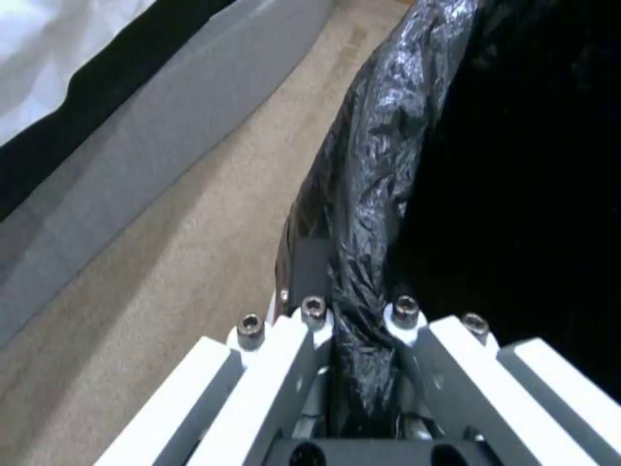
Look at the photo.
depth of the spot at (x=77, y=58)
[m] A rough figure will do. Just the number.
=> 0.34
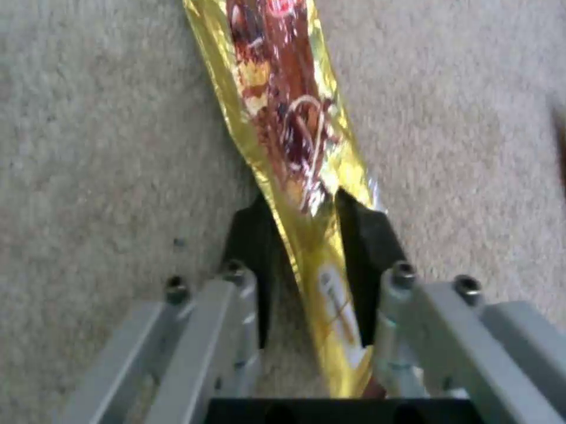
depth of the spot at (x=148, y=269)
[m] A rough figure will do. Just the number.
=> 0.10
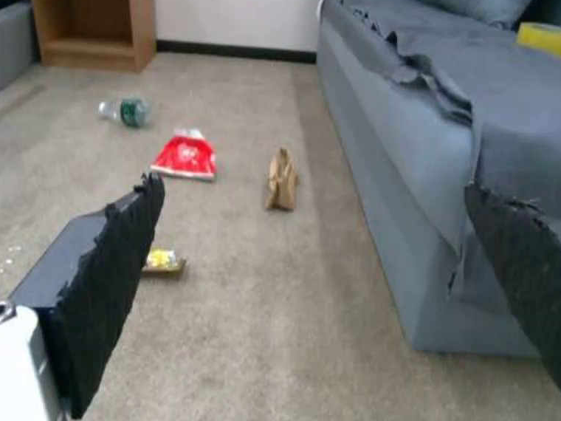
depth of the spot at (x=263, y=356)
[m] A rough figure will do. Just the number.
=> 0.58
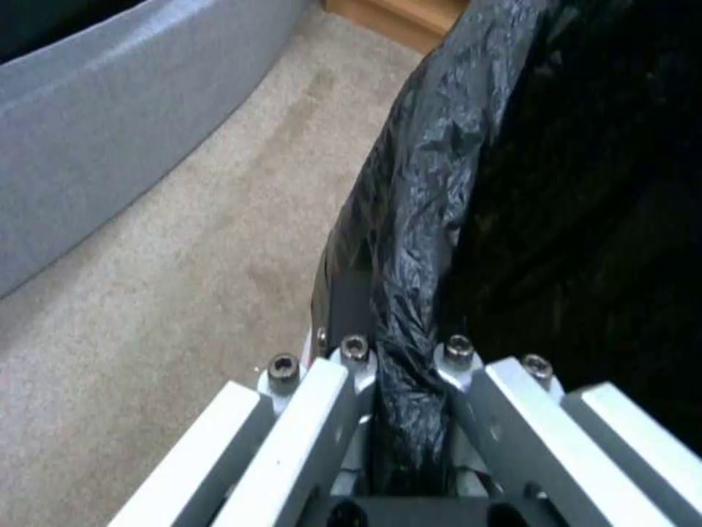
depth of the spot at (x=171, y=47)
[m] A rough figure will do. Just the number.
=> 0.50
